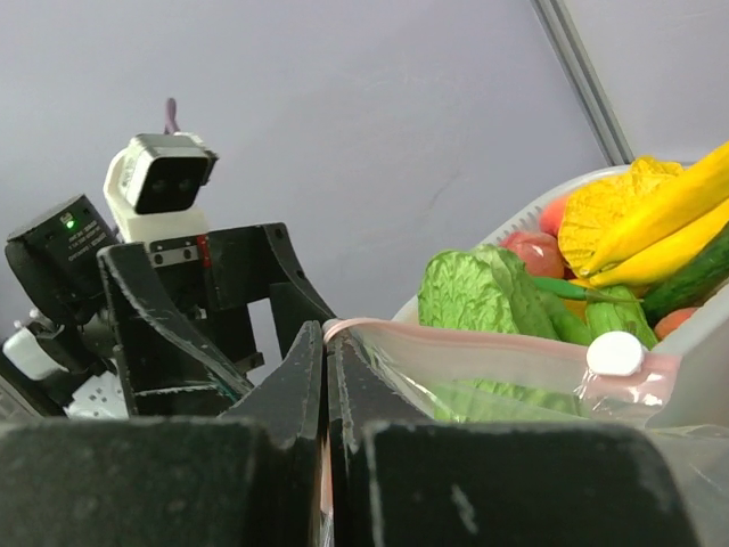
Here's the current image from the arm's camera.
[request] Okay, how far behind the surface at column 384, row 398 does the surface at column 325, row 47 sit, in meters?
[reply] 0.647
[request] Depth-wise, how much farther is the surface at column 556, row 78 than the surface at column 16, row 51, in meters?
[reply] 0.212
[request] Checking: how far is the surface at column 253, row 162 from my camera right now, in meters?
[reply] 0.747
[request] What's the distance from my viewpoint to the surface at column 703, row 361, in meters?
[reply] 0.331
